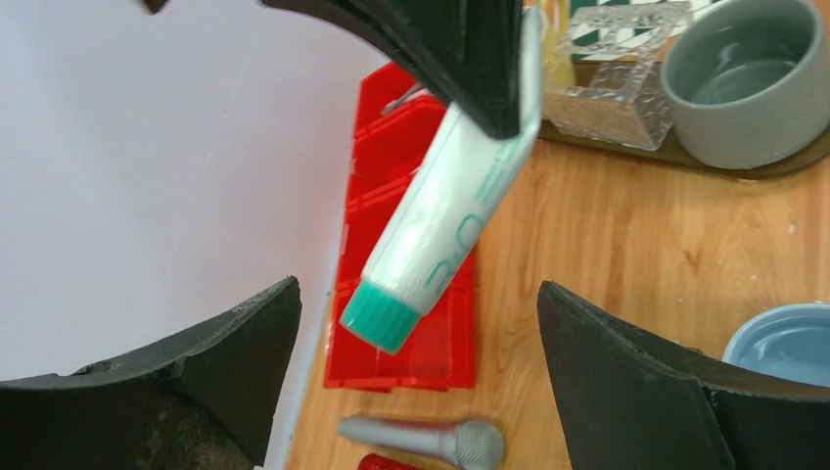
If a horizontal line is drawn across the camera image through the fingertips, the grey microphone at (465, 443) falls below it.
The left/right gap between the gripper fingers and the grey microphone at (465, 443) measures 4.2 centimeters to the right.
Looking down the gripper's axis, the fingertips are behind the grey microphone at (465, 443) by 2.0 centimeters.
